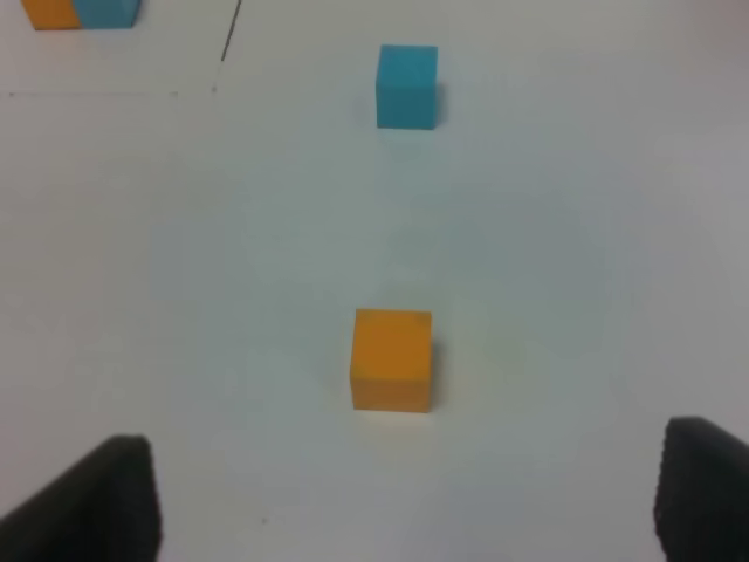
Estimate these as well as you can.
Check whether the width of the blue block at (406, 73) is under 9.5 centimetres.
yes
